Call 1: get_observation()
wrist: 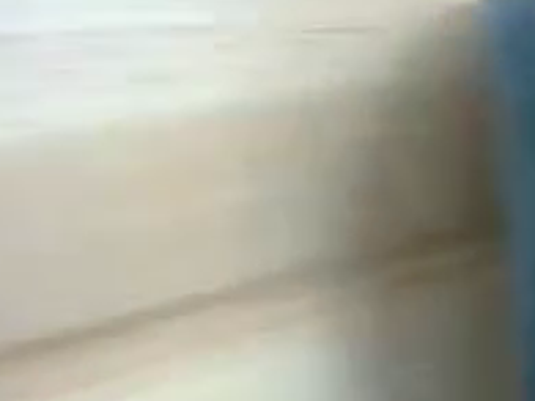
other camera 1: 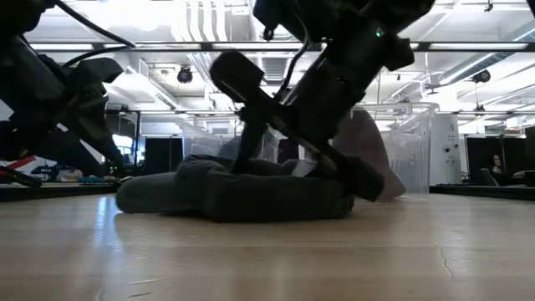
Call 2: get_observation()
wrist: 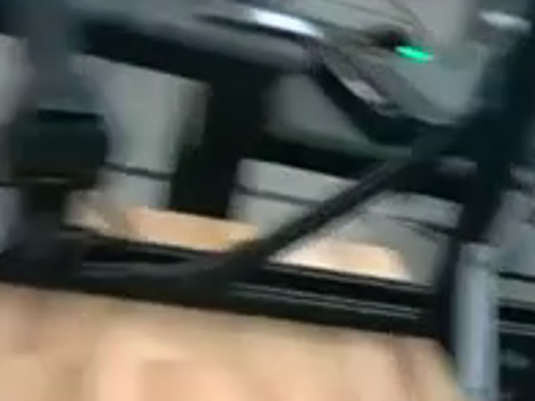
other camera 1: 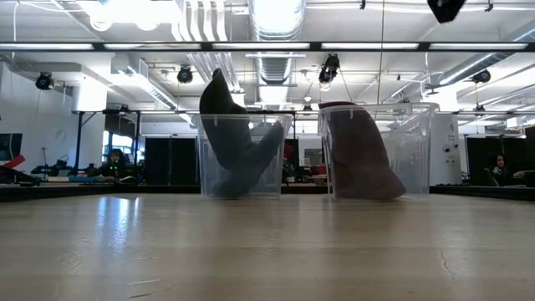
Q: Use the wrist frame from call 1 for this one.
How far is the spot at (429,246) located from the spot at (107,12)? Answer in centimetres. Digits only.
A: 7.5
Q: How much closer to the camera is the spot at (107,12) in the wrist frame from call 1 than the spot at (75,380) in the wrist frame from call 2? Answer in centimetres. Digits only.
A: 60.4
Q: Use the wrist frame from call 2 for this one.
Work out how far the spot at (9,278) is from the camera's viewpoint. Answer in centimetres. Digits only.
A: 88.4
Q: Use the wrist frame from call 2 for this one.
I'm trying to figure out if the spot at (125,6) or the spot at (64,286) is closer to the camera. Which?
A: spot at (125,6)
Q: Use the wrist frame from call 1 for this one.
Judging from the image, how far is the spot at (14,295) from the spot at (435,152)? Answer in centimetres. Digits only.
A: 8.7
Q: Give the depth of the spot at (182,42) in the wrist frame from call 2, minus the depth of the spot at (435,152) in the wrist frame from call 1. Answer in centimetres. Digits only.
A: 35.1
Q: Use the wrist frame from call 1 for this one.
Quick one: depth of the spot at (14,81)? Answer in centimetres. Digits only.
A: 16.5
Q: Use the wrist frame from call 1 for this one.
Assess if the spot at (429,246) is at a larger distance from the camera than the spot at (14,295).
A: Yes.
